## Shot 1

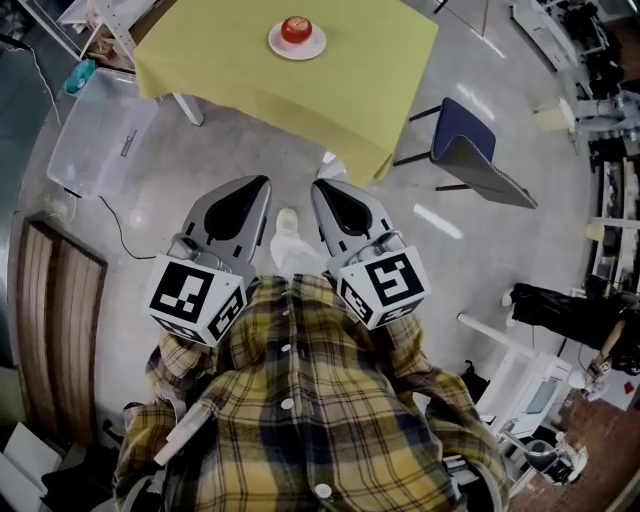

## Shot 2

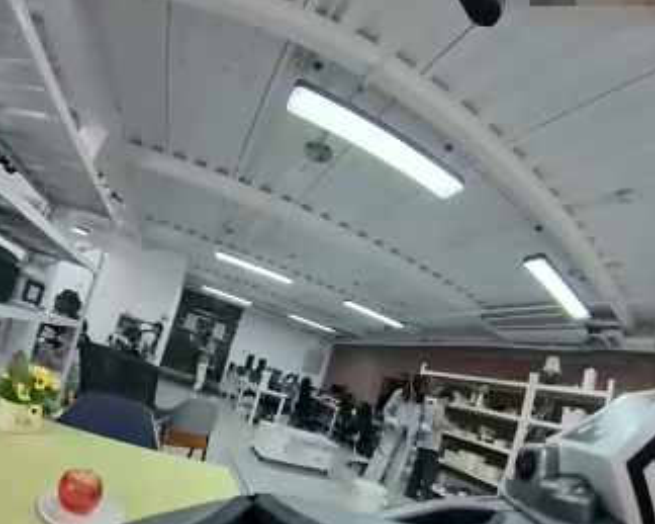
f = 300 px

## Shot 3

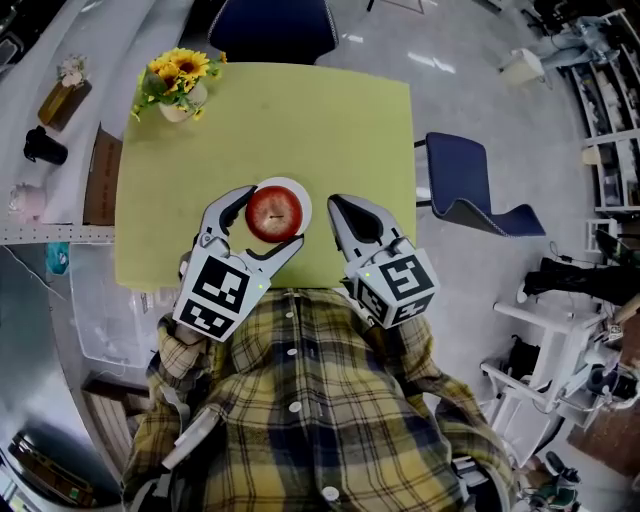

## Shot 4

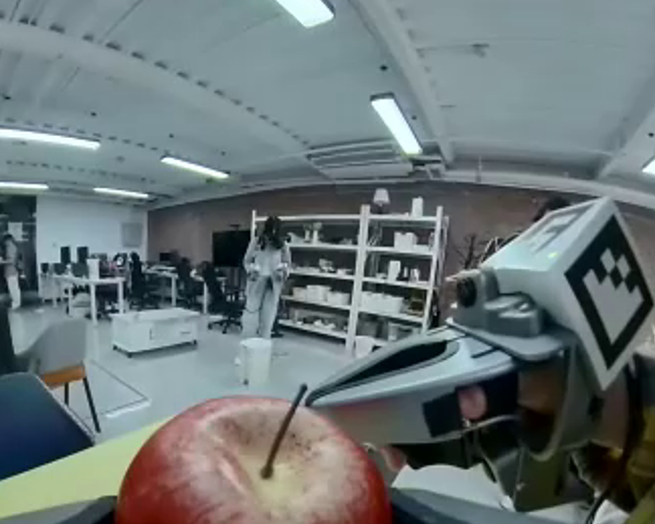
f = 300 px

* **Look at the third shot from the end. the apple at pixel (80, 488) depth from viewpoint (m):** 0.3
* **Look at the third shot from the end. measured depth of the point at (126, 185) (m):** 3.6
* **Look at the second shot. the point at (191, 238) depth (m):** 4.9
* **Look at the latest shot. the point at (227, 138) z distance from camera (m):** 4.4
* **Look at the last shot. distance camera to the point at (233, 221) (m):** 5.9
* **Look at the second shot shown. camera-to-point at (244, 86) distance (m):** 2.2
